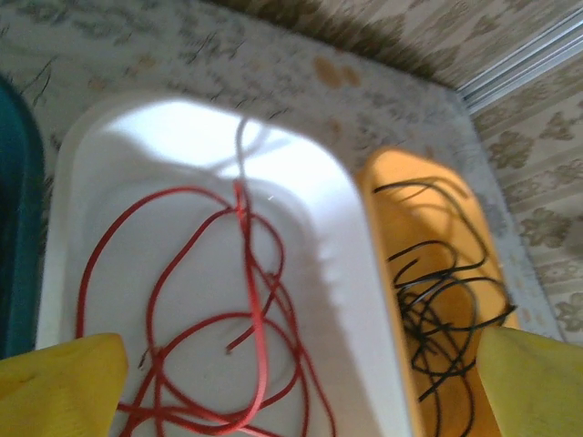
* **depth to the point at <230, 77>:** 28.3 cm.
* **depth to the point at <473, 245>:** 32.6 cm.
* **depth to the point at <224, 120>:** 18.3 cm.
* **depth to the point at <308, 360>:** 22.8 cm.
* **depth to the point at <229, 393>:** 19.4 cm.
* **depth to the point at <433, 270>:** 34.9 cm.
